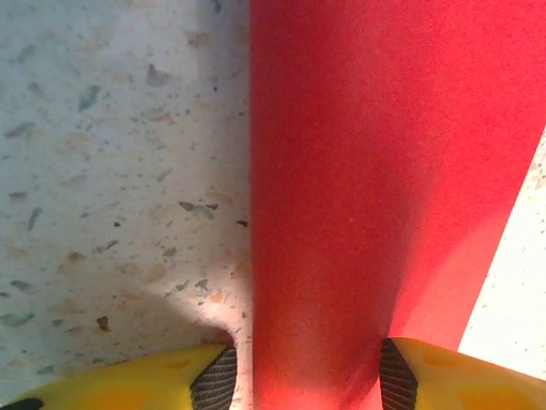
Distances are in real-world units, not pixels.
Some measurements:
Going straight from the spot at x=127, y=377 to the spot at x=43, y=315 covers 0.7 inches.
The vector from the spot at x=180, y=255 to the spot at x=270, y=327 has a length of 1.0 inches.
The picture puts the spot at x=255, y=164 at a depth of 2.7 inches.
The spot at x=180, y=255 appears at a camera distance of 2.9 inches.
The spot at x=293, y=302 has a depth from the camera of 3.2 inches.
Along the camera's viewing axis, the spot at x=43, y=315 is 2.6 inches out.
